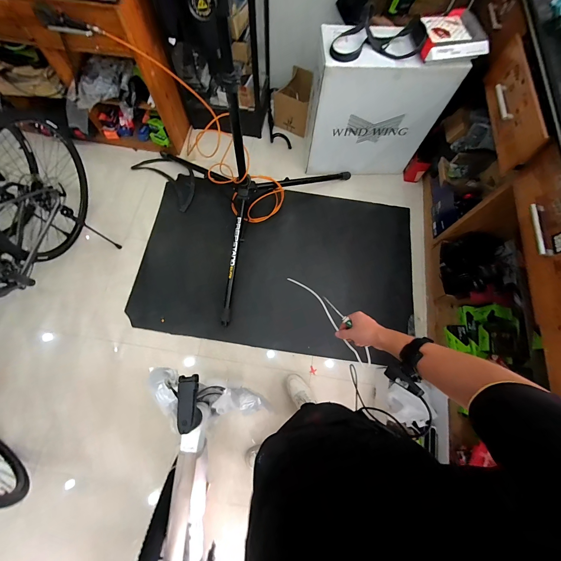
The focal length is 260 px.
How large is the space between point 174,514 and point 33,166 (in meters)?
2.090

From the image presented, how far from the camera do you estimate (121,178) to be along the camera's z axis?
1810 mm

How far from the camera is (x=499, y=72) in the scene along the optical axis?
42.01 inches

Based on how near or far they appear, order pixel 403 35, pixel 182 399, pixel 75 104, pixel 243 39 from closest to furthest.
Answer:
pixel 182 399 → pixel 403 35 → pixel 243 39 → pixel 75 104

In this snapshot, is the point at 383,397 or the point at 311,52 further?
the point at 311,52

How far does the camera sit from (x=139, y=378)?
4.527ft

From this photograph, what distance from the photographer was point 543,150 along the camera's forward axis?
0.867 meters

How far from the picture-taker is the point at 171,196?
173.5cm

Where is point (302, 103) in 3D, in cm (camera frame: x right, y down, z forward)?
(14.3, -114.6, 168.6)

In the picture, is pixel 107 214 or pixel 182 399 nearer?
pixel 182 399

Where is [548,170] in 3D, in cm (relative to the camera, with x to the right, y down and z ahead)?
(88.6, -36.2, 85.8)

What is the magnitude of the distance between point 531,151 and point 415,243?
74.0cm

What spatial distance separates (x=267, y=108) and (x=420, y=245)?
1431 millimetres

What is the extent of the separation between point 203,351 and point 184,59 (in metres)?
1.686

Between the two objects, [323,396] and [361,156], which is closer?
[323,396]

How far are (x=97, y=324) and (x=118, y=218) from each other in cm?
69.1

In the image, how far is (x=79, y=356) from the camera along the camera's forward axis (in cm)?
137.5

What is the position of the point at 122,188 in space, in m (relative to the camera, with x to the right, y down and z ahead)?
(-1.080, -0.632, 1.781)

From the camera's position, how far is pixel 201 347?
140.4cm

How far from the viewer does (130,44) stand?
1.229m

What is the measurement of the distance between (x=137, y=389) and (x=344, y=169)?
1812mm

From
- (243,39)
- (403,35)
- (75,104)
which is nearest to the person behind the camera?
(403,35)

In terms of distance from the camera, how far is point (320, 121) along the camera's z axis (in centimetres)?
140.7
